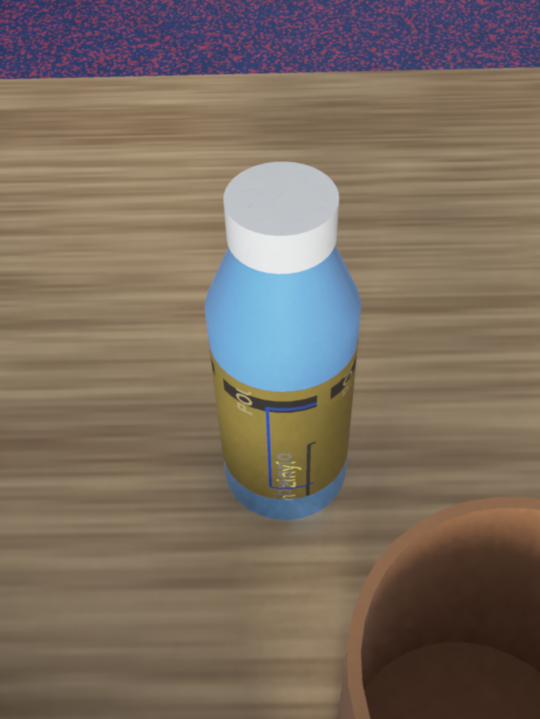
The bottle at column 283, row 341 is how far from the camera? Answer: 0.223 m from the camera.
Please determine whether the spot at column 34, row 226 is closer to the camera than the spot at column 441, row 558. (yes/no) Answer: no
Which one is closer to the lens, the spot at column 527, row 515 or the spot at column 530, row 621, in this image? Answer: The nearer one is the spot at column 527, row 515.
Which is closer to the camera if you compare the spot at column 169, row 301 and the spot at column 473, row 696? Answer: That would be the spot at column 473, row 696.
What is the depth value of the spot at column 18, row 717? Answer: Close to 0.254 m.
